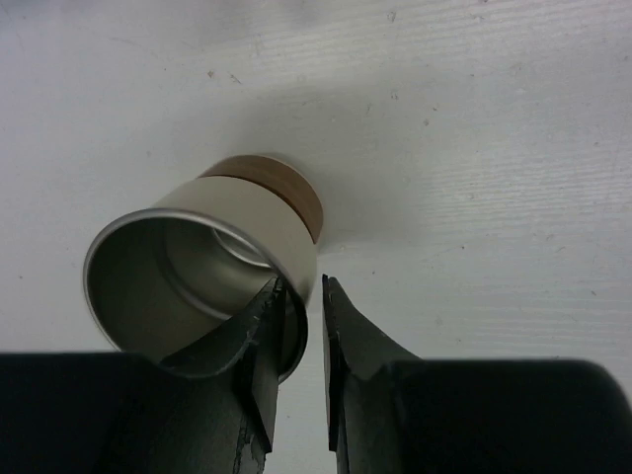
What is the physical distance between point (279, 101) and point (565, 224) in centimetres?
14.2

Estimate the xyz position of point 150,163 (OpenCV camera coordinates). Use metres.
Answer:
(-0.093, -0.041, 0.207)

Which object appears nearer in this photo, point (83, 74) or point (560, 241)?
point (560, 241)

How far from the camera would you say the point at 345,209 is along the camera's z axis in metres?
0.193

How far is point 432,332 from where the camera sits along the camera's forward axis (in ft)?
0.683

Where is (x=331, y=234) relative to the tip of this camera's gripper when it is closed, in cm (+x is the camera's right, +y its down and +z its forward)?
(1.3, -2.7, 5.1)

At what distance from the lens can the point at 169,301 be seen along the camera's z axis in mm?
171

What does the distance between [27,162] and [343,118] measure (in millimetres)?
191

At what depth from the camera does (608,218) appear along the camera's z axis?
16.7 centimetres

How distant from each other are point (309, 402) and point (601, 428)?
23.8 cm

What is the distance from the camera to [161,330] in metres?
0.165

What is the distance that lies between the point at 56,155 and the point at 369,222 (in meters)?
0.183

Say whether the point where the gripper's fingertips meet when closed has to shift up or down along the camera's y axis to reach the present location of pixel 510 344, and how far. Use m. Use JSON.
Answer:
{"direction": "down", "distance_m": 0.030}

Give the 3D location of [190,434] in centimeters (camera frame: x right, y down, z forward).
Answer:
(-2.0, 2.9, 5.6)

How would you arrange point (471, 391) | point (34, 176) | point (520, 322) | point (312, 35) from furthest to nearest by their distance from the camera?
point (34, 176)
point (520, 322)
point (312, 35)
point (471, 391)

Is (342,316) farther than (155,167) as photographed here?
No

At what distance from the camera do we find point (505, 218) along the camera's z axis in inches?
6.97

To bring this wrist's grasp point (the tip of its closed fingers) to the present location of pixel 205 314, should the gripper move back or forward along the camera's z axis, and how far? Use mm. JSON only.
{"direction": "forward", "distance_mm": 34}

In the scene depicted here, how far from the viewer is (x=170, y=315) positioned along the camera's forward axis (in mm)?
169

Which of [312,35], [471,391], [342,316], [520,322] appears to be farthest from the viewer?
[520,322]

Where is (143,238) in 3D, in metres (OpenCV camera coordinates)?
(-0.074, -0.001, 0.159)

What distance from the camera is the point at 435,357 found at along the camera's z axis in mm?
214

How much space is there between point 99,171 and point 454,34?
0.641 ft

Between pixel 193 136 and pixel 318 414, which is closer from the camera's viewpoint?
pixel 193 136

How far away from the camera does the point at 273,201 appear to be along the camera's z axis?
14.4 cm

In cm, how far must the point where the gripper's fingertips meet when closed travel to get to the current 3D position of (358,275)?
6.3

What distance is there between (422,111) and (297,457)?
24.4cm
